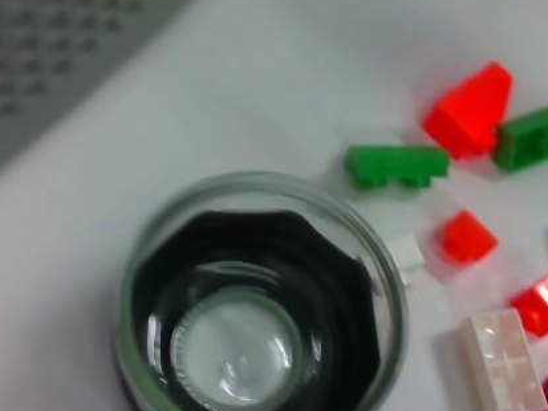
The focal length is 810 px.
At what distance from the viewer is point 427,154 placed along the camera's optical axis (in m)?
0.27

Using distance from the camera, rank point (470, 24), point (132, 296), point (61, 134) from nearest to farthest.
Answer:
point (132, 296) → point (61, 134) → point (470, 24)

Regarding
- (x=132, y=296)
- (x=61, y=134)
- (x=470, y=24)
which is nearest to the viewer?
(x=132, y=296)

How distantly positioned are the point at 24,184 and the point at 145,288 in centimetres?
6.3

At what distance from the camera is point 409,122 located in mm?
289

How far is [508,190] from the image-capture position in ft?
0.93

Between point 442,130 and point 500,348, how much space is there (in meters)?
0.08

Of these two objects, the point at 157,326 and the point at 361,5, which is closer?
the point at 157,326

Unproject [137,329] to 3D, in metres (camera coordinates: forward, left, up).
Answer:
(0.210, 0.036, -0.032)

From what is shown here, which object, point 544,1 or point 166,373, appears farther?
point 544,1

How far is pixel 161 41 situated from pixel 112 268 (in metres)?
0.09

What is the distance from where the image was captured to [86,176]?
0.26m

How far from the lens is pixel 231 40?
290 millimetres

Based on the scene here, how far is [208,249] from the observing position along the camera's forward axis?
22.9cm

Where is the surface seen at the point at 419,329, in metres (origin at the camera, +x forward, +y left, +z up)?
(0.257, -0.046, -0.039)

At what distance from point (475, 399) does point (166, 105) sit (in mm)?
138

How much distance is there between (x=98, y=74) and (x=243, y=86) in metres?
0.05

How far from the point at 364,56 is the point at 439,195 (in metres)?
0.06

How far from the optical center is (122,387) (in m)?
0.23

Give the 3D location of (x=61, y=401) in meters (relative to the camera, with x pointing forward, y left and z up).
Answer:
(0.227, 0.060, -0.055)

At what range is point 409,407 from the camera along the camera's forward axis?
24.5cm

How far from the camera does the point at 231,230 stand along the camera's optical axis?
226mm

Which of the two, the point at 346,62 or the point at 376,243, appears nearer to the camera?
the point at 376,243
